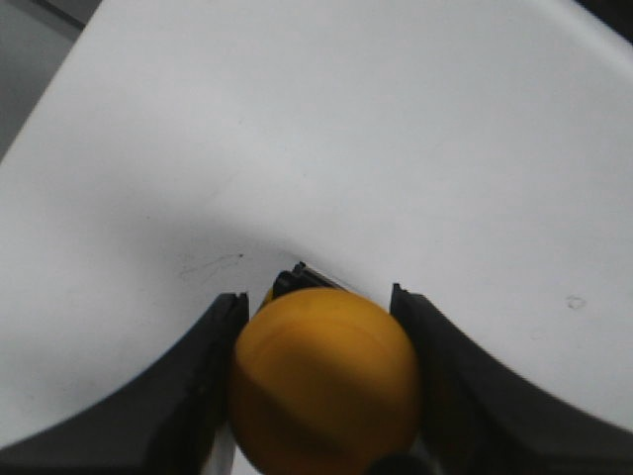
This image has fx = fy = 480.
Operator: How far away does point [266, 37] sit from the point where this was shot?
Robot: About 19.3 cm.
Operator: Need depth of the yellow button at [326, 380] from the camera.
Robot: About 9.6 cm.
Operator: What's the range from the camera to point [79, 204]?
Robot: About 17.8 cm.
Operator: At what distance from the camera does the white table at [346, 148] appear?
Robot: About 20.0 cm.
